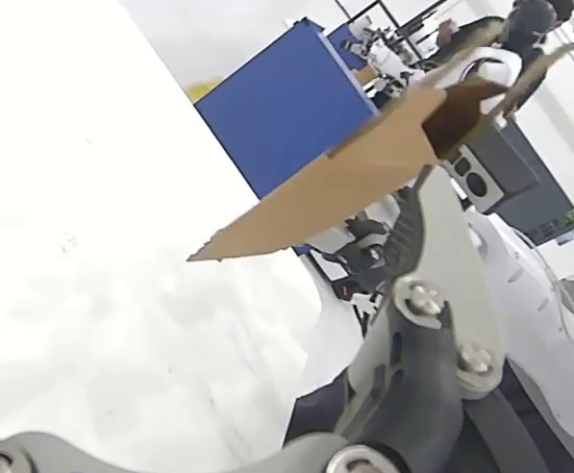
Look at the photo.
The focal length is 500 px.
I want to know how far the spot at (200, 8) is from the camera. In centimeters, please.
Approx. 337.1 centimeters
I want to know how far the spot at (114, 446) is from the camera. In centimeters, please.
Approx. 35.4 centimeters
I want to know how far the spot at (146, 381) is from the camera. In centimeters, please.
Approx. 41.1 centimeters
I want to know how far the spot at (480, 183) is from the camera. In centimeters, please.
Approx. 36.6 centimeters
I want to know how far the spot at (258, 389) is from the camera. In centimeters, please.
Approx. 54.8 centimeters
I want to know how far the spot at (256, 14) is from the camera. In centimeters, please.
Approx. 457.1 centimeters
